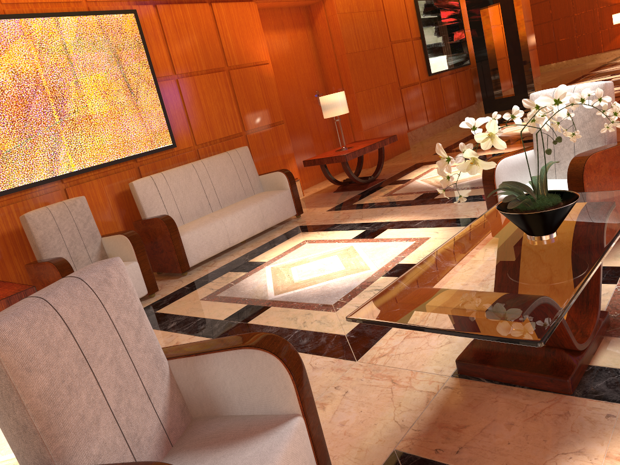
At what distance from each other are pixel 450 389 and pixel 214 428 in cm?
105

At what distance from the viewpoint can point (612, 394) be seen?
77.7 inches

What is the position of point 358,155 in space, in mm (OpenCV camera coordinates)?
(606, -693, 6671)

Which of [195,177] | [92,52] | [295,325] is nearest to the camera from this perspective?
[295,325]

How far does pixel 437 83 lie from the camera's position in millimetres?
10718

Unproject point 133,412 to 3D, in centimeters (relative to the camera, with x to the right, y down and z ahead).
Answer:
(-52, 59, 157)

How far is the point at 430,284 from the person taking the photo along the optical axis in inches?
83.2

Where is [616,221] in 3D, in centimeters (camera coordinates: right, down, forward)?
(130, 5, 228)

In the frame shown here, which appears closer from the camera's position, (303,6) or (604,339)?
(604,339)

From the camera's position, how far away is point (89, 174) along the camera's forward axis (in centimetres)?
509

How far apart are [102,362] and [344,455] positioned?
0.99m

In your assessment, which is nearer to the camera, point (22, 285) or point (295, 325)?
point (295, 325)

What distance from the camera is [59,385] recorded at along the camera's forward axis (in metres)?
1.39

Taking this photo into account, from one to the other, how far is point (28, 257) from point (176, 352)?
3.42 meters

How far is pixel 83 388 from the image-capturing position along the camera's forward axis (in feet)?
4.74

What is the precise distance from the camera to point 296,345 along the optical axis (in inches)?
118

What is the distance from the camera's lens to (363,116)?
840 centimetres

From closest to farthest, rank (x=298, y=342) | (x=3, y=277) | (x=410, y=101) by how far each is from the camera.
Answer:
(x=298, y=342) → (x=3, y=277) → (x=410, y=101)

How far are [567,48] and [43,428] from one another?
23.4 metres

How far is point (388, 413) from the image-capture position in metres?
2.19

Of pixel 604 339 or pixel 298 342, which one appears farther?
pixel 298 342

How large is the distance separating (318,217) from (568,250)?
3988mm

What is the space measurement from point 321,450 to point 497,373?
2.81ft
